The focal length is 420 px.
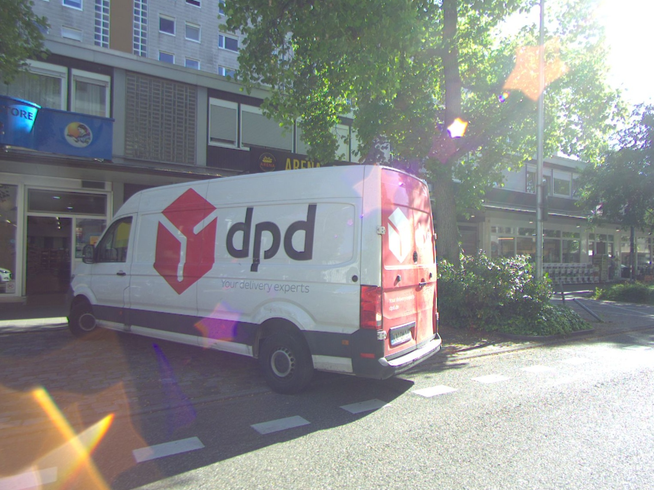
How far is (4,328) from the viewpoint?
7568 millimetres

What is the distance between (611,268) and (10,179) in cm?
3201

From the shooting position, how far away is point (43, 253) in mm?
27808

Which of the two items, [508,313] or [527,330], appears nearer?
[527,330]

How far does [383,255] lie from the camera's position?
4.48 metres

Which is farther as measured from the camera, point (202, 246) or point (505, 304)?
point (505, 304)

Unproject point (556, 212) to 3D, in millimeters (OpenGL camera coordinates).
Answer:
(11617, 1584, -21570)

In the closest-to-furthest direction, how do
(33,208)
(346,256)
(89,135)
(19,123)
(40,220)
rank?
(346,256), (19,123), (89,135), (33,208), (40,220)

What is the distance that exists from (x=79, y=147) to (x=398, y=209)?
895cm

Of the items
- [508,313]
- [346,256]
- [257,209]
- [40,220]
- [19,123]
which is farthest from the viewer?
[40,220]

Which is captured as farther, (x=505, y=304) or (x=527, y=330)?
(x=505, y=304)

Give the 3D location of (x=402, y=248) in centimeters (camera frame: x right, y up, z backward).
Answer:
(86, -4, -485)

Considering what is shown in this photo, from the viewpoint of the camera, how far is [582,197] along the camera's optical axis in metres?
18.9

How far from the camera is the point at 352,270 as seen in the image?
437 centimetres

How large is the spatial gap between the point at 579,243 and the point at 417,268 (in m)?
26.0

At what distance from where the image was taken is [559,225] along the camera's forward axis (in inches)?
1000

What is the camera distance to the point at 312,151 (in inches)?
474

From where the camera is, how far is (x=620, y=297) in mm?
16048

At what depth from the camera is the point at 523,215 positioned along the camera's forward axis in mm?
22829

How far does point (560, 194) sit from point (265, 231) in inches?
1006

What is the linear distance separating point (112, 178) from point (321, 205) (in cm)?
1028

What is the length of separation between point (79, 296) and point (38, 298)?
4.64m

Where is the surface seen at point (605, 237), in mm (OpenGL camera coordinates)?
(18466, 461, -28371)
